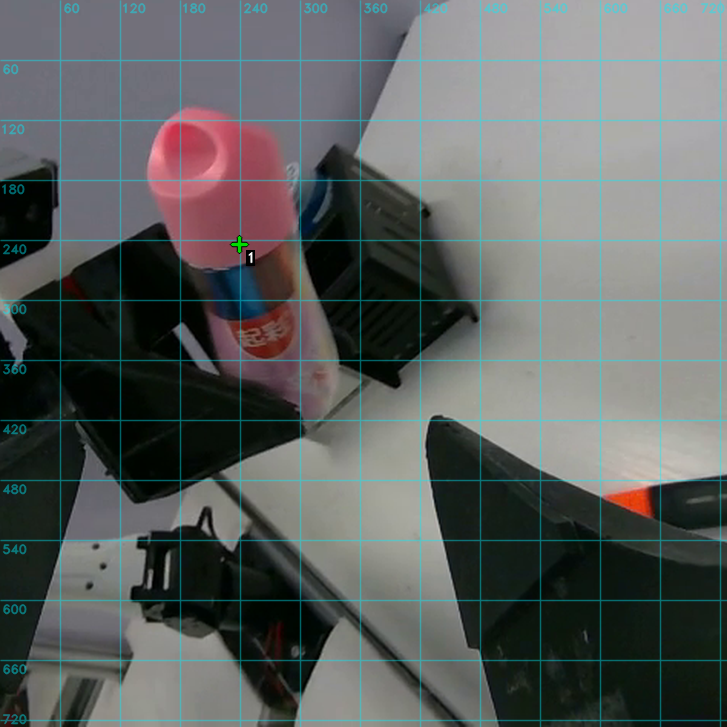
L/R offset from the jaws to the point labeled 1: 0.6 cm left
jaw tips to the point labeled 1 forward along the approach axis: 6.8 cm
